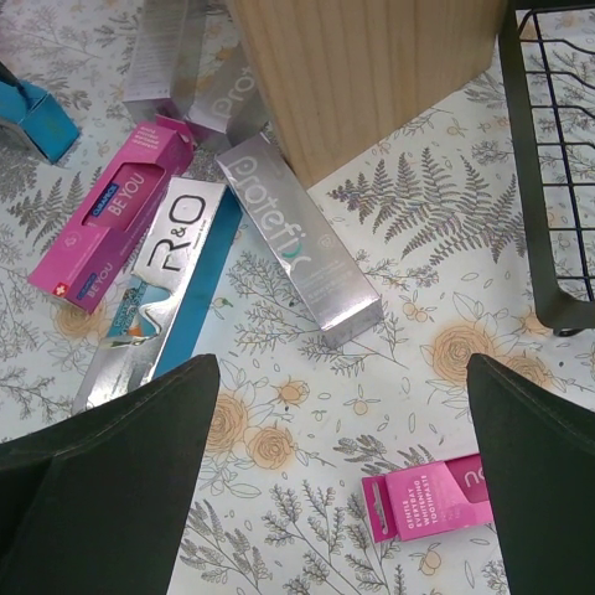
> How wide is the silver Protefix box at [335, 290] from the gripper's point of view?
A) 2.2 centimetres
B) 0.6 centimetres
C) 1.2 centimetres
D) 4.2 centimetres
D)
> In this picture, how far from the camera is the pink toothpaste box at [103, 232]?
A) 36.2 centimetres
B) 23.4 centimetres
A)
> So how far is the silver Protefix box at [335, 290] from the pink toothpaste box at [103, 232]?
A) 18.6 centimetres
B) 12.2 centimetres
A)
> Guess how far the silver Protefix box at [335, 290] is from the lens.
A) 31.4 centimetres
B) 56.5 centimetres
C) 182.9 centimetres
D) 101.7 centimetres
A)
